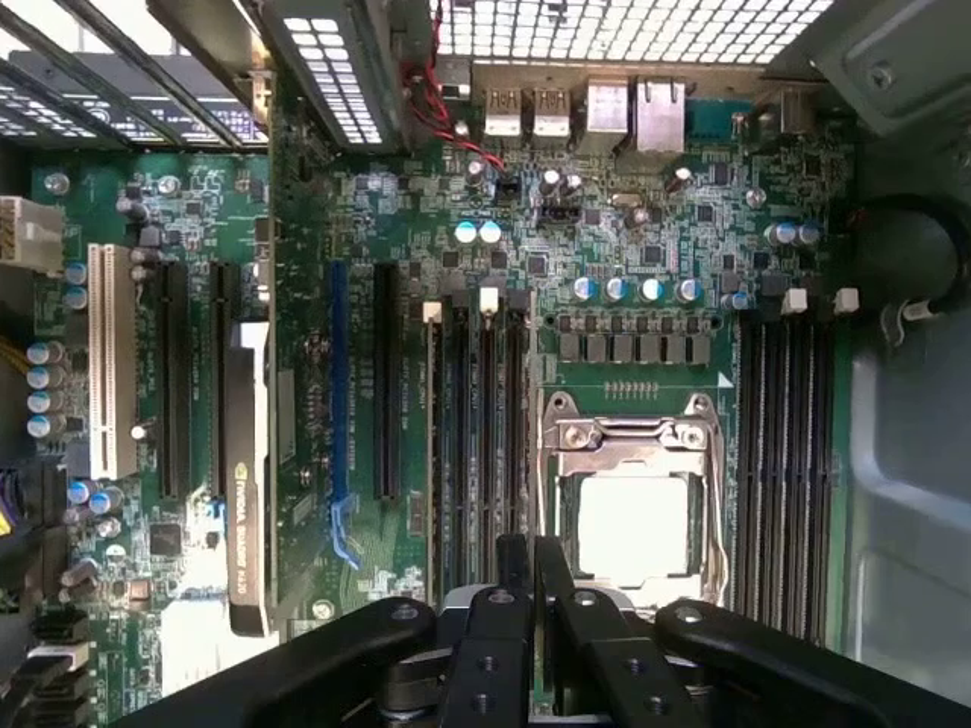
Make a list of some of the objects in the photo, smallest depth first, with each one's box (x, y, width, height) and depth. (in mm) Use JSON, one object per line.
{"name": "black cable", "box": [859, 194, 112, 120], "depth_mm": 188}
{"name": "green motherboard", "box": [33, 94, 821, 631], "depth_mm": 213}
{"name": "red wire", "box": [405, 0, 100, 171], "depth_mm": 217}

